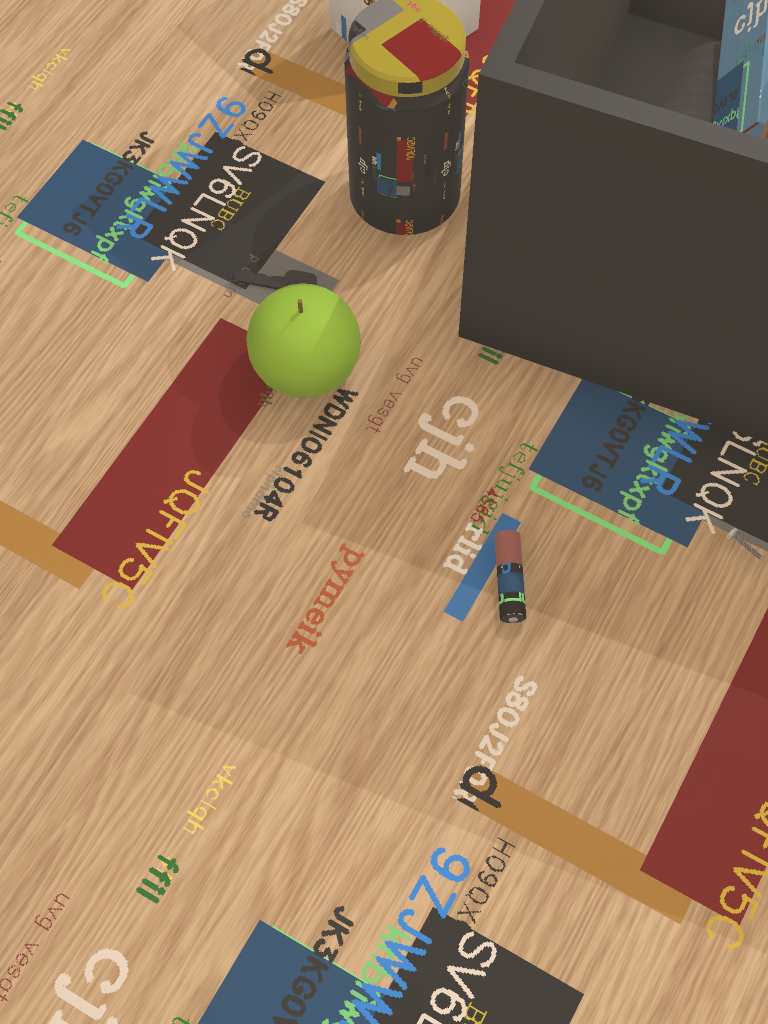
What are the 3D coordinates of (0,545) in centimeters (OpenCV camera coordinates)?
(-21.5, 1.9, 78.9)

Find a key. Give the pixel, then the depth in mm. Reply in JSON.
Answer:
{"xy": [275, 280], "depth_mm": 863}

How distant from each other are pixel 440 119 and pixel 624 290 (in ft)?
0.48

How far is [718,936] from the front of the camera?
69.4 cm

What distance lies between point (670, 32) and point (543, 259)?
29.6cm

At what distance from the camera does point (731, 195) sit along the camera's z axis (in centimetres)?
65.4

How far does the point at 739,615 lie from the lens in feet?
2.52

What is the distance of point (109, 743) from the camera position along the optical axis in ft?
2.42

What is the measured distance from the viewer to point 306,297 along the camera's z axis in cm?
79.0

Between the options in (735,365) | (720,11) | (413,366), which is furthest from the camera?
(720,11)

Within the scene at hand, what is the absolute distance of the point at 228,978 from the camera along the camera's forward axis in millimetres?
686

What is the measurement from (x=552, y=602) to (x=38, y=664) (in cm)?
28.0

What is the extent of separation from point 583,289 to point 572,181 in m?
0.08

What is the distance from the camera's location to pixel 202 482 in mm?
806

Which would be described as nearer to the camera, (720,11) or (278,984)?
(278,984)

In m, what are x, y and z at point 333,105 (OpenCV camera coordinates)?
(-0.033, -0.268, 0.928)

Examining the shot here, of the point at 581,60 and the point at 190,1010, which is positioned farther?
the point at 581,60

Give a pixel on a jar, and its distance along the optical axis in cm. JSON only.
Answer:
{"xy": [406, 114], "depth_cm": 77.7}

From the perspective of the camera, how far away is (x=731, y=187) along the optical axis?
64.9cm
